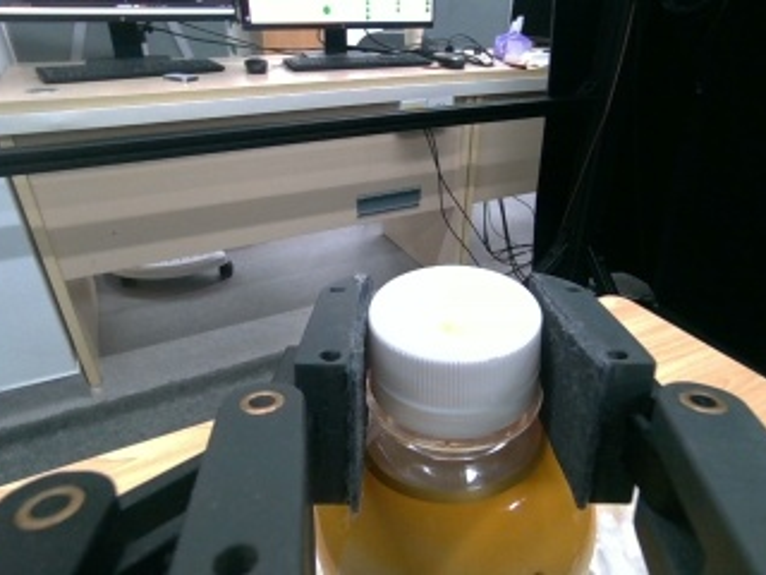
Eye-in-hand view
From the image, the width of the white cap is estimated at 0.03 m.
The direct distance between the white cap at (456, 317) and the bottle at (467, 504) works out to 0.03 m.
